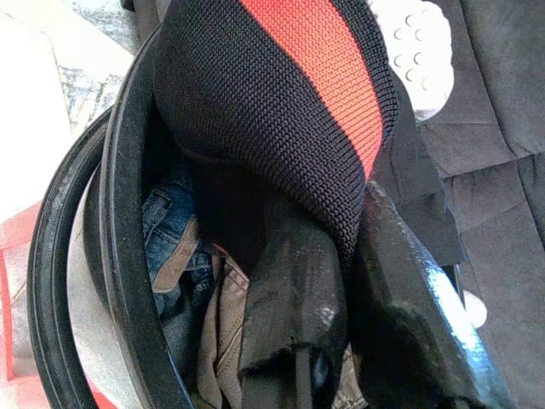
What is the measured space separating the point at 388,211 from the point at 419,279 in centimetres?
1.5

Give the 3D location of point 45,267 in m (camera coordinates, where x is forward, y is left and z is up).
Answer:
(0.163, 0.109, -0.031)

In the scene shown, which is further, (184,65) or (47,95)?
(47,95)

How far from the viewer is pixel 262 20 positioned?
2.88 inches

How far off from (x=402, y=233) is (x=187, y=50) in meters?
0.065

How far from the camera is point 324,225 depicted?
0.209ft

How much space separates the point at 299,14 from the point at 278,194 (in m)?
0.038

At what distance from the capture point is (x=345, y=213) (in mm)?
64

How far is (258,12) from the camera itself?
0.074m

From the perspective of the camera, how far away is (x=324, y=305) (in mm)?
54

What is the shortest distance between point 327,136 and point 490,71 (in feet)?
3.207

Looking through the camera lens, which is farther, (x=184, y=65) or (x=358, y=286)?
(x=184, y=65)

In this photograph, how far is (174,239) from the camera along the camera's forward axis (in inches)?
7.36

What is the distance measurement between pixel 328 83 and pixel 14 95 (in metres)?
0.932

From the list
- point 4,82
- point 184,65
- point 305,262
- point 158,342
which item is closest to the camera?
point 305,262

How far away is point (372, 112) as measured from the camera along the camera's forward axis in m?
0.072

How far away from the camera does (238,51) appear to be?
74 mm

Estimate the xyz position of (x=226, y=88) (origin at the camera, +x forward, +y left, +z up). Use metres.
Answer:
(0.074, 0.010, 0.025)

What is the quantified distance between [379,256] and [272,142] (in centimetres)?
2.9

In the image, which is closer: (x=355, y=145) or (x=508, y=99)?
(x=355, y=145)

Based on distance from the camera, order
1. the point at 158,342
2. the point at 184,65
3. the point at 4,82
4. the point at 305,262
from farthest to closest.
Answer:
1. the point at 4,82
2. the point at 158,342
3. the point at 184,65
4. the point at 305,262

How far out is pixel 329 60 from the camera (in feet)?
0.232

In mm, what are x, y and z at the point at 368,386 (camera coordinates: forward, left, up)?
(63, -18, -34)
